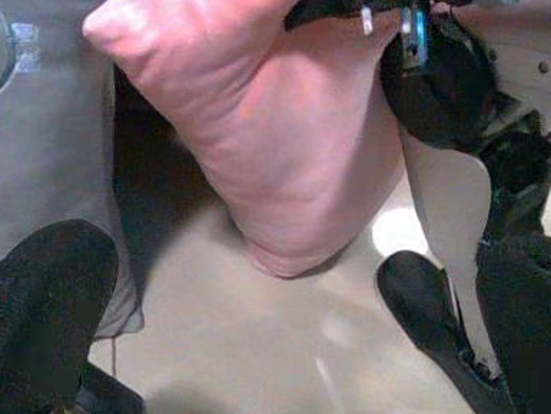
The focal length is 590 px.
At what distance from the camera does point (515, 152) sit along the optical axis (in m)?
0.384

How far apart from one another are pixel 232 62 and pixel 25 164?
0.152m

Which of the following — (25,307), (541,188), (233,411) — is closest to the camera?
(25,307)

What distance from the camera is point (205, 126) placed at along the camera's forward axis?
1.313 feet

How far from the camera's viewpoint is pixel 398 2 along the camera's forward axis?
8.50 inches

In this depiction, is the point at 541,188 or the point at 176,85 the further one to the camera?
the point at 541,188

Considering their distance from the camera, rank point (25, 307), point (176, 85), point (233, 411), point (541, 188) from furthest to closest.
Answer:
1. point (233, 411)
2. point (541, 188)
3. point (176, 85)
4. point (25, 307)

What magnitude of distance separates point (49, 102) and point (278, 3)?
0.152 metres

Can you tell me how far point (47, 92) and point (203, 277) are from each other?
0.370 meters

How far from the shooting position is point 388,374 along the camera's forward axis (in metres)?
0.660

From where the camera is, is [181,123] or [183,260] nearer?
[181,123]

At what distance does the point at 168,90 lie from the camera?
351 mm

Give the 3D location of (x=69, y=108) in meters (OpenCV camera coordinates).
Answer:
(-0.132, -0.063, 0.366)

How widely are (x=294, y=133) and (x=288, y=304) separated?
31.1cm

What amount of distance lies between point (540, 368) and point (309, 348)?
59.2 cm

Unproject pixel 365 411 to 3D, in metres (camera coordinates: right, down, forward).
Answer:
(0.098, 0.224, 0.640)

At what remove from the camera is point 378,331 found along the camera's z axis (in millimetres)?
679

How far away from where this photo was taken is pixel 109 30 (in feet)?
1.009

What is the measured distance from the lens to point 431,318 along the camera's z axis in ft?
2.121

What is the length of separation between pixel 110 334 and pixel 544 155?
1.537 feet

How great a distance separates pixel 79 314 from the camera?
84 mm

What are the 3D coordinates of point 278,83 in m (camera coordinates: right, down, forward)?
(0.002, -0.079, 0.377)

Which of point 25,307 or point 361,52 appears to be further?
point 361,52
